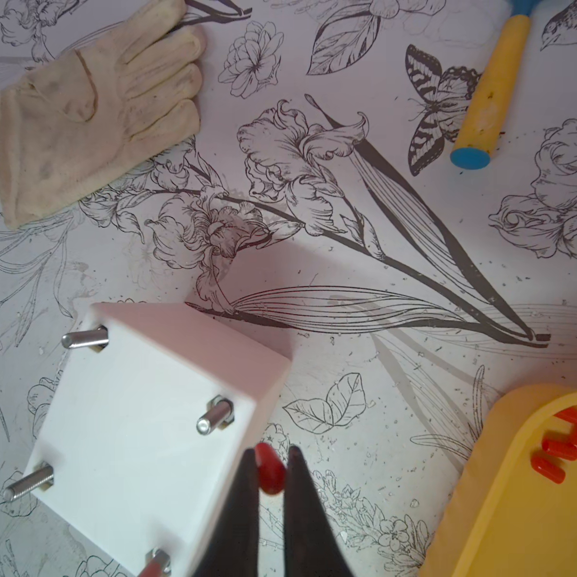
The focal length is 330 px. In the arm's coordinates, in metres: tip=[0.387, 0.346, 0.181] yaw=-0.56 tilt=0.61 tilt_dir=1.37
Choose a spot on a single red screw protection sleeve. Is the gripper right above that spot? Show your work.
Single red screw protection sleeve: pixel (269, 470)
Going straight down, the gripper lands at: (321, 375)
Offset right in the picture ≈ 0.002 m
Offset up in the picture ≈ 0.004 m
Picture right, in the arm's axes = (cos(yaw), sin(yaw)) = (cos(-0.56), sin(-0.56)) = (0.847, -0.531)
Picture up, in the arm's axes = (-sin(yaw), cos(yaw)) = (0.531, 0.847)
Move = offset right × picture right + offset up × picture up = 0.002 × (0.847, -0.531) + 0.004 × (0.531, 0.847) = (0.004, 0.002) m
Target = tip + move = (0.387, 0.346) + (0.004, 0.002) = (0.391, 0.348) m
Length of the move = √(0.004² + 0.002²) = 0.004 m
Lined up (within 0.02 m)? 0.004 < 0.02, so yes
